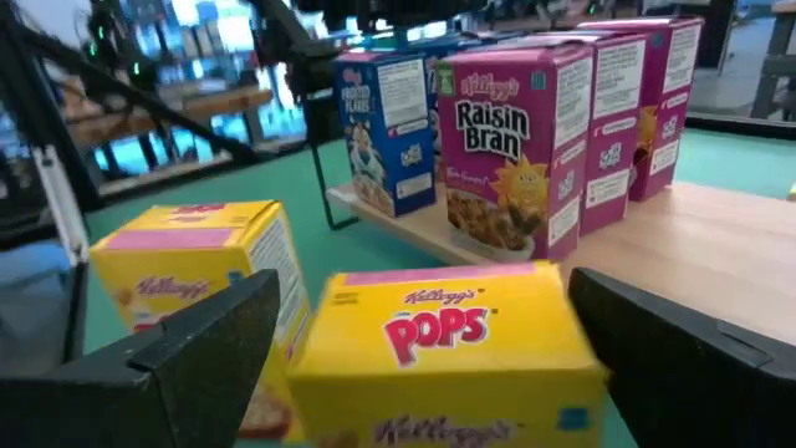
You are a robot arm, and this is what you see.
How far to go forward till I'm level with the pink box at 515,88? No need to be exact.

approx. 11 cm

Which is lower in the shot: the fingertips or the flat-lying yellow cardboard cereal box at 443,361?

the flat-lying yellow cardboard cereal box at 443,361

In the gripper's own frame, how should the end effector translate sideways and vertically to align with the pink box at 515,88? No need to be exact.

5 cm to the right and 5 cm up

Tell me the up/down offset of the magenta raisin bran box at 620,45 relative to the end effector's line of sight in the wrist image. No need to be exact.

7 cm up

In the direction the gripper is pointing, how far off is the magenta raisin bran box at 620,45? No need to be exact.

approx. 14 cm

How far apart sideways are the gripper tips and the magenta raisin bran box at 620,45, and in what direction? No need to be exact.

11 cm to the right

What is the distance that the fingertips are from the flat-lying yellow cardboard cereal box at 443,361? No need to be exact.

approx. 3 cm

